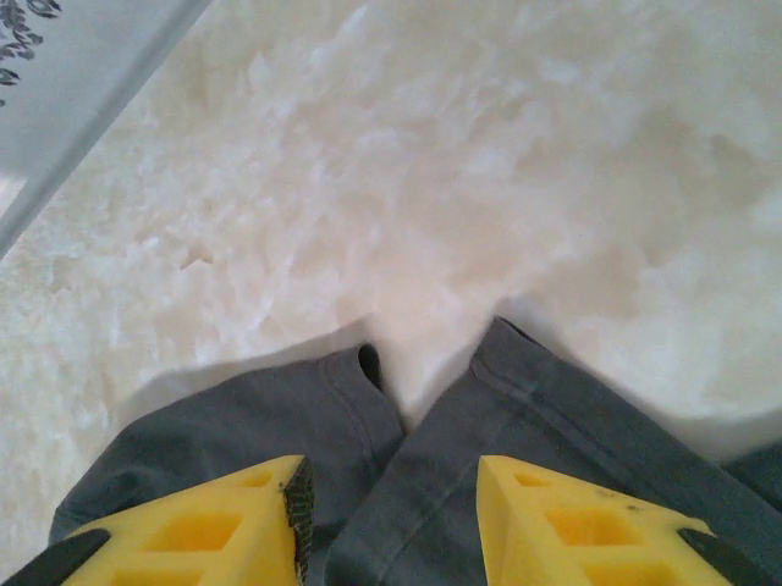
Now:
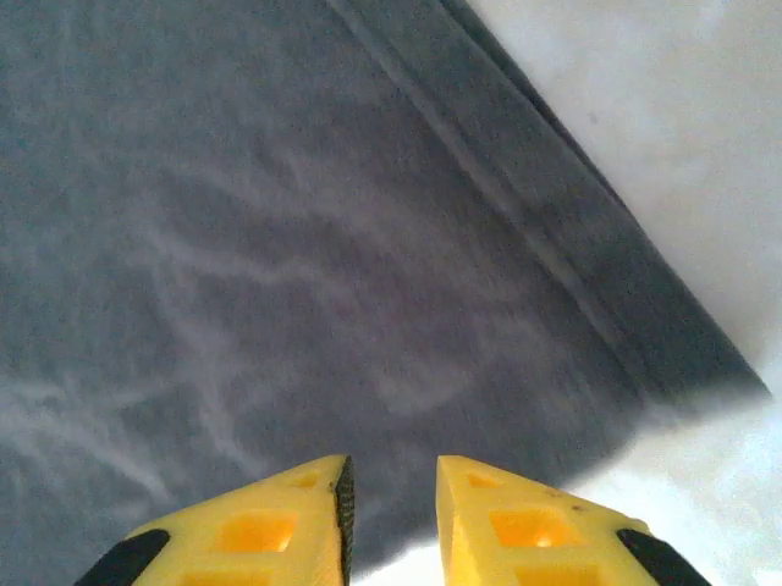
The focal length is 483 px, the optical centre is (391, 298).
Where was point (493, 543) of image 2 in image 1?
on the gripper
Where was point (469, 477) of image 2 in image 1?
on the gripper
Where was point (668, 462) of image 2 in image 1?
out of view
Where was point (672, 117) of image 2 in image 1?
out of view
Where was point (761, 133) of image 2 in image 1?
out of view
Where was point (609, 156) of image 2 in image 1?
out of view
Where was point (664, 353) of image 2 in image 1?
out of view
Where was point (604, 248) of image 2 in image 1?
out of view
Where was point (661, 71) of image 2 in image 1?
out of view
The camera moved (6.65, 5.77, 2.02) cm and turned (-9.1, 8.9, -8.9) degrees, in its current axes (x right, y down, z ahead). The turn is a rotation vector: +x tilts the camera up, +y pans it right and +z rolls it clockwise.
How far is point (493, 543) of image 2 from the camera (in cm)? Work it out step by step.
Match in image 1: it moves with the camera, so can't triangulate
Estimated depth ≈ 6.1 cm
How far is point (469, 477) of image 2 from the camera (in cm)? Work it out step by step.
Match in image 1: it moves with the camera, so can't triangulate
Estimated depth ≈ 8.0 cm
